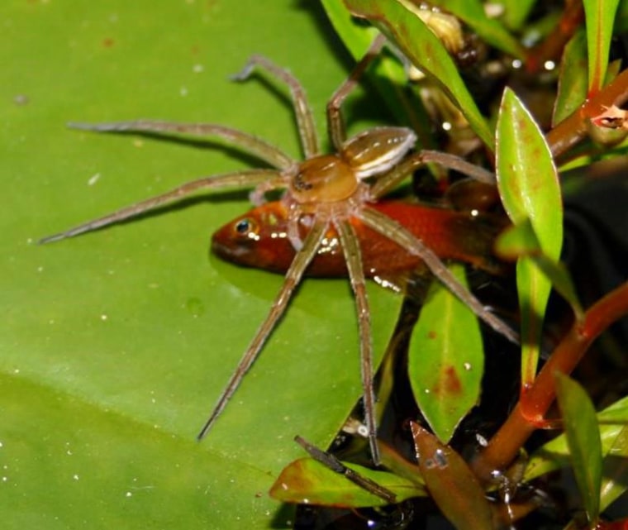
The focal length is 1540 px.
How much distance separates the camera from the point at x=191, y=50? Use cm. Leave out the unit.
22.0
Tell me the distance between the camera and the fishing spider near x=316, y=206. Use cm. Leave out the unit.
20.9
Please tell me the depth of the point at x=262, y=155 as seen from the camera. Use cm. Leave out the unit.
21.1
As seen in the photo, which lies farther from the camera: the green plant leaf near x=533, y=204 or the orange fish near x=378, y=250?
orange fish
What is the depth value of the point at x=242, y=164? Use cm. Leave out the unit.
21.5
Please determine how far apart the point at x=242, y=164 and the orange fish near x=378, y=250 are. Use cm. Leave out the unit.
2.3
Depth estimate for the point at x=533, y=140, please. Use cm. Leave out the unit.
17.4
